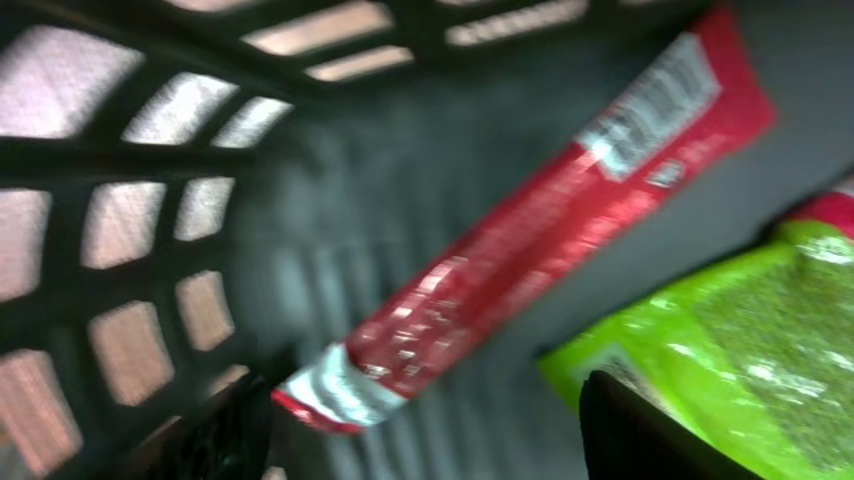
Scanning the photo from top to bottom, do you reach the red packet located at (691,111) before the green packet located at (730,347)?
yes
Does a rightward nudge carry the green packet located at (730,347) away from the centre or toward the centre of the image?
away from the centre
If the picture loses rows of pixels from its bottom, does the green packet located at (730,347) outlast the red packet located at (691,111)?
no
